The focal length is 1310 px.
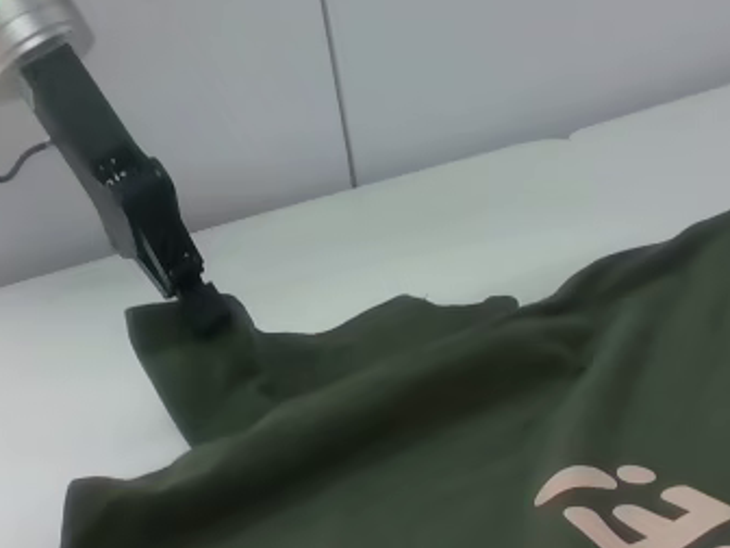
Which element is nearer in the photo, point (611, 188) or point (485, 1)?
point (611, 188)

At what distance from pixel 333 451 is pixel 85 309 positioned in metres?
0.321

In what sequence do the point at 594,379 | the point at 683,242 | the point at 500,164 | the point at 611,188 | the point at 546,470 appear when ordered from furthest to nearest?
the point at 500,164 > the point at 611,188 > the point at 683,242 > the point at 594,379 > the point at 546,470

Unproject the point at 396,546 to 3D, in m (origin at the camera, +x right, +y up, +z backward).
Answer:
(0.011, -0.094, -0.457)

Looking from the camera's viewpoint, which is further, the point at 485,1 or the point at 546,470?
the point at 485,1

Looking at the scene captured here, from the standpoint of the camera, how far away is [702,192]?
2.625 ft

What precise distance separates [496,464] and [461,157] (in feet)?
1.698

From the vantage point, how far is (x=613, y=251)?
0.727 meters

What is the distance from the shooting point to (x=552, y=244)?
0.757 meters

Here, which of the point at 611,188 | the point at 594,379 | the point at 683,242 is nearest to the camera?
the point at 594,379

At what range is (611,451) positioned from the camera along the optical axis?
1.638ft

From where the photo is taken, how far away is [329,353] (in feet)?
2.098

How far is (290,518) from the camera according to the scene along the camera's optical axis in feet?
1.596

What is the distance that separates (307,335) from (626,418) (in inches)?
7.72

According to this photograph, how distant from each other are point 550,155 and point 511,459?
1.523 feet

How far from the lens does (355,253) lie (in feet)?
2.639

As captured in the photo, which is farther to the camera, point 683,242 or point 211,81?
point 211,81

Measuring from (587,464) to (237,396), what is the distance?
0.175 metres

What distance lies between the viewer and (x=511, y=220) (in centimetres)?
81.0

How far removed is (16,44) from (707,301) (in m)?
0.333

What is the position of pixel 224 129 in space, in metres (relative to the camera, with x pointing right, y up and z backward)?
(-0.098, 0.102, -0.922)

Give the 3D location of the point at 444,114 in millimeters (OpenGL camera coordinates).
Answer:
(59, 119, -978)

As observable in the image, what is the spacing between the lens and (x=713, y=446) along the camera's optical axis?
1.616 ft
